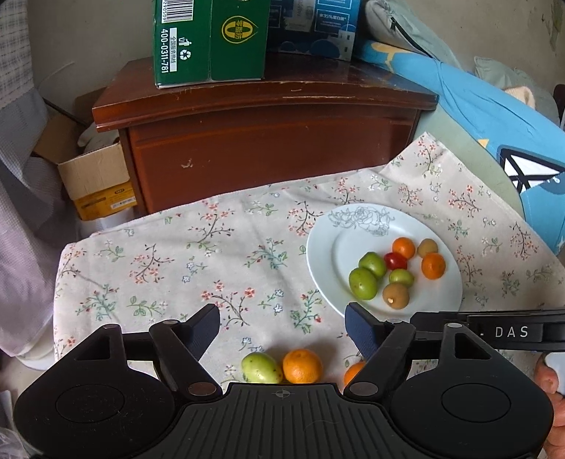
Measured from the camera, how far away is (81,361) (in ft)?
0.19

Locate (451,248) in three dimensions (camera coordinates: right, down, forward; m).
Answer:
(0.249, 0.025, 0.351)

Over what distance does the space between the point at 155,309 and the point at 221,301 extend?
6.9cm

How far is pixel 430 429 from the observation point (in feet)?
0.13

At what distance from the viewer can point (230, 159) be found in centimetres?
33.3

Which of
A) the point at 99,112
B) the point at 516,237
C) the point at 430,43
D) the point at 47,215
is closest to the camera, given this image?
the point at 99,112

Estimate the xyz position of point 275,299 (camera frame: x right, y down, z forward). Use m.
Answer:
(-0.007, 0.070, 0.271)

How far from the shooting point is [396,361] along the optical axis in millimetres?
70

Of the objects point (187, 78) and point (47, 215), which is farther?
point (47, 215)

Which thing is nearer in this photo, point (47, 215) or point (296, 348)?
point (296, 348)

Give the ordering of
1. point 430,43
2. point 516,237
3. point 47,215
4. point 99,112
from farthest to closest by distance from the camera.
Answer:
point 430,43 > point 47,215 > point 516,237 > point 99,112

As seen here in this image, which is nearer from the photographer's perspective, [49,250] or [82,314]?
[82,314]

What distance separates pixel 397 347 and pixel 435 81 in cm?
46.4

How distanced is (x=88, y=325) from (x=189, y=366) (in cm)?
24.0

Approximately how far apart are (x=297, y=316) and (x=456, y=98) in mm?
399

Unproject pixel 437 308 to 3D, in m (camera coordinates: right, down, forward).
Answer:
(0.176, 0.087, 0.268)

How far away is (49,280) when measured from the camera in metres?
0.35

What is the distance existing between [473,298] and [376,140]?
10.91 inches

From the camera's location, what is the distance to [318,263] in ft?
0.96

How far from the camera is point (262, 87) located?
26.6 cm

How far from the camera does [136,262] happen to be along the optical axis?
0.29 m

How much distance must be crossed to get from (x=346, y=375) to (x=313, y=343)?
0.150 feet

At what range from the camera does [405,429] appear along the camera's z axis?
41 millimetres
